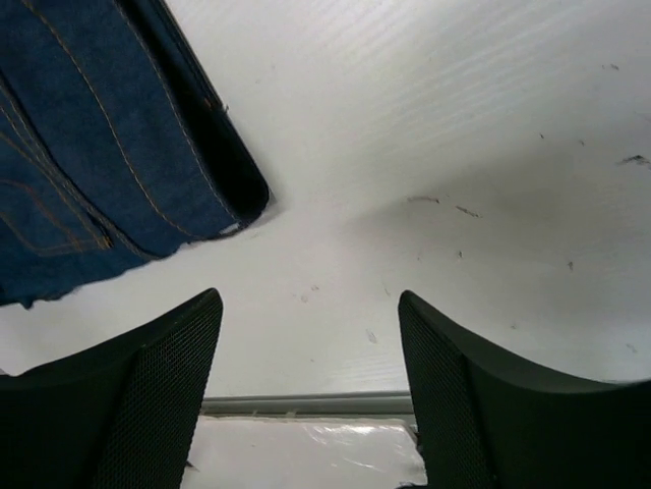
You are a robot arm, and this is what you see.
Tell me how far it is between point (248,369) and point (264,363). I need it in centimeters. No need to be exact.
I get 3 centimeters.
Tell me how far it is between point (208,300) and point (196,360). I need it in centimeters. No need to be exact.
I get 2 centimeters.
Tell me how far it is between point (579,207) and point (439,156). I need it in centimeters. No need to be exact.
I get 6 centimeters.
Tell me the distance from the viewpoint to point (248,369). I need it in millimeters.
Point (248,369) sits about 367 millimeters away.
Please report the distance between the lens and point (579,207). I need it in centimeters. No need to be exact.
Estimated at 17 centimeters.
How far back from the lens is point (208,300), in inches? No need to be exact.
It's roughly 5 inches from the lens.
